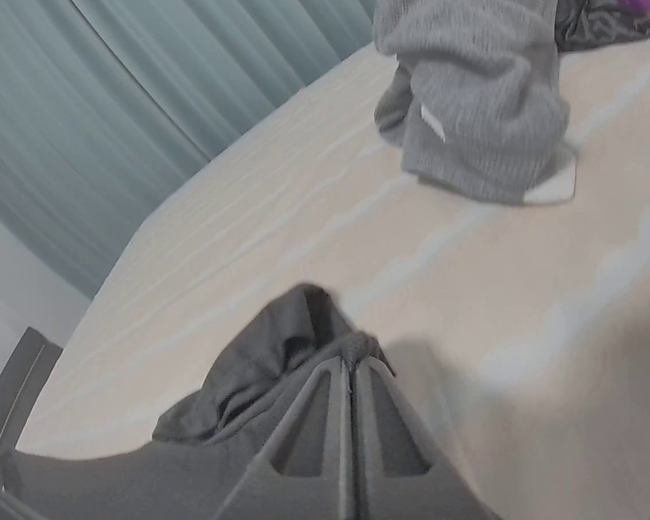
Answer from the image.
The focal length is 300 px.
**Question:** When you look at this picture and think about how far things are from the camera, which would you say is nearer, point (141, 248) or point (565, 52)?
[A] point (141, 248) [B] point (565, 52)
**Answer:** [B] point (565, 52)

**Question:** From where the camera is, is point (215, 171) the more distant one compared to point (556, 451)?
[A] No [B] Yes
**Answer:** [B] Yes

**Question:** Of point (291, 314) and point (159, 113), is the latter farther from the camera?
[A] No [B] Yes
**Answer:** [B] Yes

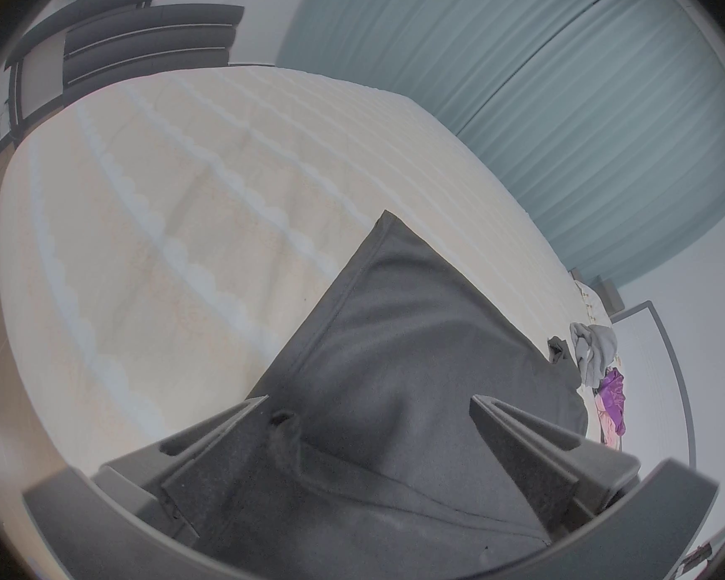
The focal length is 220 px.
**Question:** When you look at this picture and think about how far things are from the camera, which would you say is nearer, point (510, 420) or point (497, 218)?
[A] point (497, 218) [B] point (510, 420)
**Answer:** [B] point (510, 420)

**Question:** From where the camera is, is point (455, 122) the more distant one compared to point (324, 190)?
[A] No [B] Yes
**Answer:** [B] Yes

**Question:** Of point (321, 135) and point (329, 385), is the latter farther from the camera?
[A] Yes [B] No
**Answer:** [B] No

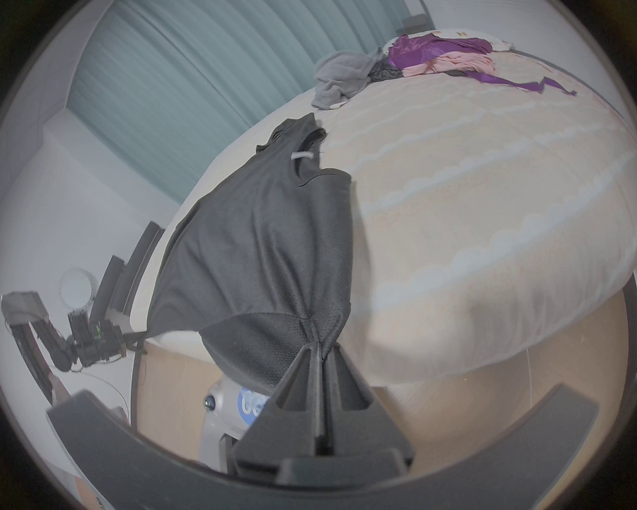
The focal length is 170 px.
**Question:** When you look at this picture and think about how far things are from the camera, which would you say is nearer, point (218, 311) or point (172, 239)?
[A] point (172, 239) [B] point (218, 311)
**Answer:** [B] point (218, 311)

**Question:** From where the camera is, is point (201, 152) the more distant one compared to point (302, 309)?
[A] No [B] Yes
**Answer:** [B] Yes

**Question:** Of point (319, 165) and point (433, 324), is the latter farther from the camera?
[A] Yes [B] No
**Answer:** [B] No

